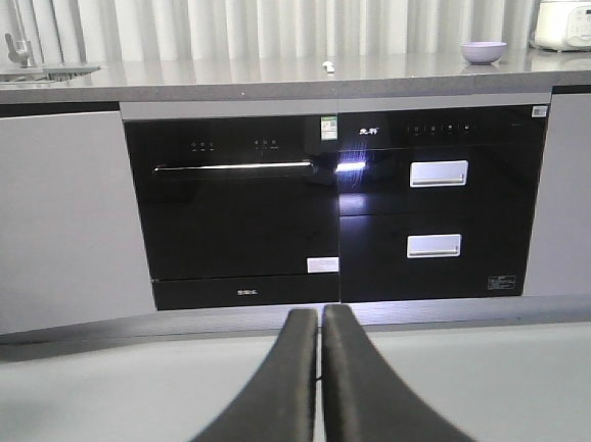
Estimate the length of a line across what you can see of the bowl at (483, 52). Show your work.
Actual size ~ 12.3 cm
Edge pixels: (462, 54), (504, 52)
Apparent size = sqrt((504 - 462)**2 + (54 - 52)**2) = 42 px
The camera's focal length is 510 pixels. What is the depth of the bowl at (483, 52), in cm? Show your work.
Distance = focal length * actual size / apparent size = 510 * 12.3 / 42 = 149.4 cm
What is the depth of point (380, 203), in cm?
145.4
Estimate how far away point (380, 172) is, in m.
1.42
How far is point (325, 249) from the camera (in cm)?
151.3
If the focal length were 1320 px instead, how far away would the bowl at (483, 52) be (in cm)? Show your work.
Distance = focal length * actual size / apparent size = 1320 * 12.3 / 42 = 386.6 cm
